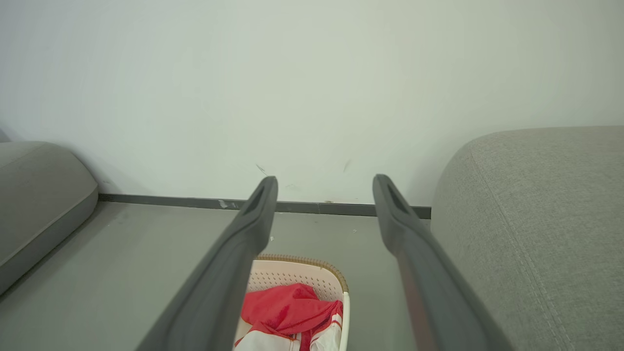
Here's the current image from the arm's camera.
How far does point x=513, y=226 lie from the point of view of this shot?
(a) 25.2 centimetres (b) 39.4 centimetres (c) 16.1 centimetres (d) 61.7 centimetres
a
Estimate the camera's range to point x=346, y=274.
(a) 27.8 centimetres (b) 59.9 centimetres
b
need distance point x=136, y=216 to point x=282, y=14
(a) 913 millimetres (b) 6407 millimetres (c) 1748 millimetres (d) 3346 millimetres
a
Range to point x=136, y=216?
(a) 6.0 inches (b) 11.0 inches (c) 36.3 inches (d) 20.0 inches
c
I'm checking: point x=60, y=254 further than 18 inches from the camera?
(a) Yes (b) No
a
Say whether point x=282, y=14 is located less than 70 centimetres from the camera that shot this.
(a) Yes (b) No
a
